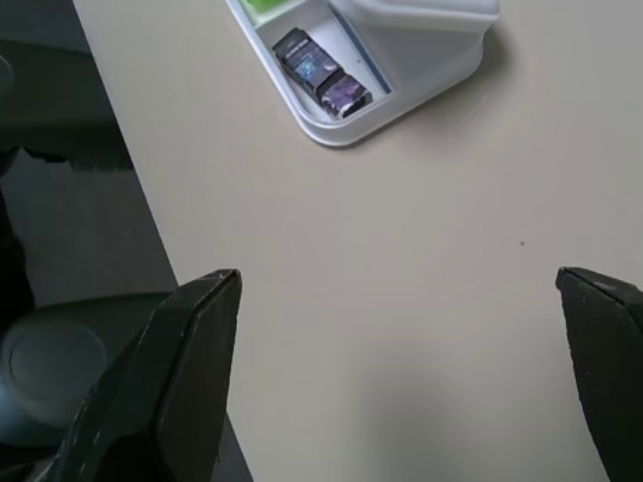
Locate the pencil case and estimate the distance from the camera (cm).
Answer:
(328, 135), 23.4 cm

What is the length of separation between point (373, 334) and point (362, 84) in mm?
104

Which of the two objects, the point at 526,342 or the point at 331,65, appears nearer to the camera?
the point at 526,342

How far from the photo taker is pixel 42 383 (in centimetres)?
35.3

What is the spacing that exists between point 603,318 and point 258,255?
0.157 m

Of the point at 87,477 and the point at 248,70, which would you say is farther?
the point at 248,70

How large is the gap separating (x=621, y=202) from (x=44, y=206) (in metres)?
1.154

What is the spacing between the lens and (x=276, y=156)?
0.245 m

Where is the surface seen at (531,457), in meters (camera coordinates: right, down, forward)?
(0.074, 0.076, 0.187)

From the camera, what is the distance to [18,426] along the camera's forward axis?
13.43 inches

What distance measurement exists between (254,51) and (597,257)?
176 millimetres

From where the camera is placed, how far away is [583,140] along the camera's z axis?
0.215 m

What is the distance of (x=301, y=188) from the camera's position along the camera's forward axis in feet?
0.780

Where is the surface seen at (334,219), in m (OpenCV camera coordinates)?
(0.005, -0.009, 0.231)

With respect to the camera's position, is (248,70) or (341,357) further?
(248,70)

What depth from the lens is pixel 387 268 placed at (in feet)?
0.722

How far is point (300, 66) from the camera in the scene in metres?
0.243

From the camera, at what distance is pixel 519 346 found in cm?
19.9
